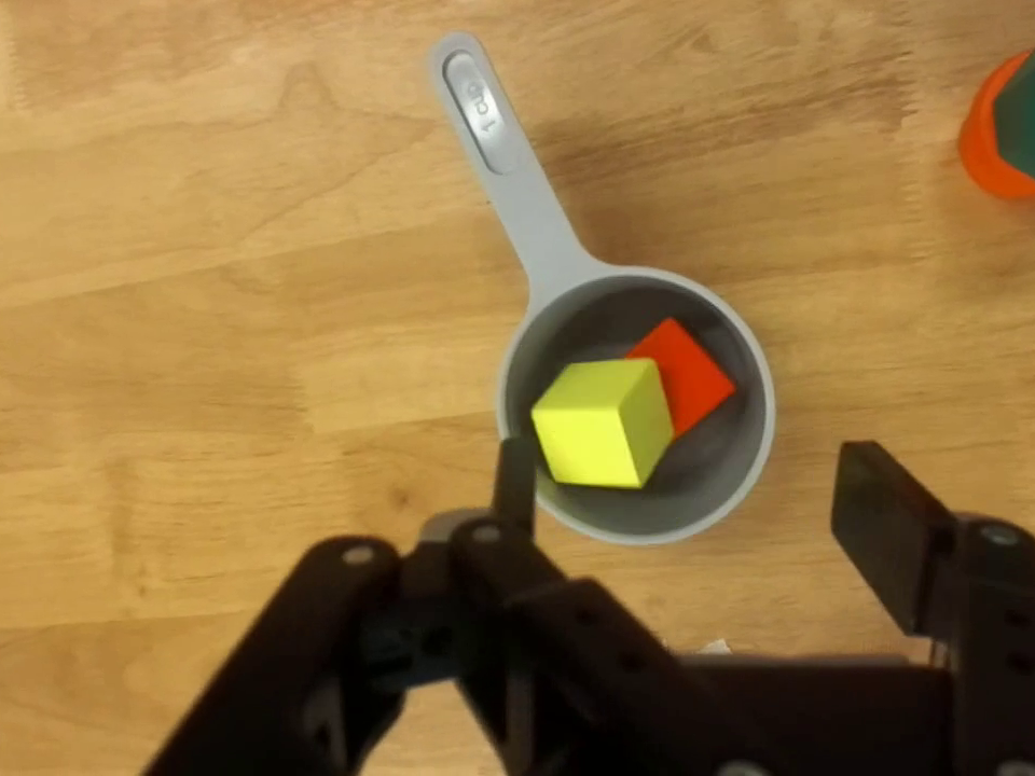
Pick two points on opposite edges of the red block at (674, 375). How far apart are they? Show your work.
Actual size ≈ 3.3 cm
Edge pixels: (643, 338), (707, 415)
Size in pixels = √((707 − 643)² + (415 − 338)²) = 100 px
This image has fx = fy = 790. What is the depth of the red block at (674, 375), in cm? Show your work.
Distance from the camera = focal length × actual size / size in pixels = 790 × 3.3 / 100 = 26.1 cm
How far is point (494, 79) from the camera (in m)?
0.24
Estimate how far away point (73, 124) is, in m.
0.34
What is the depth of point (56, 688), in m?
0.39
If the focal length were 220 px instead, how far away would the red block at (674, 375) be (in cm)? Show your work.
Distance from the camera = focal length × actual size / size in pixels = 220 × 3.3 / 100 = 7.3 cm
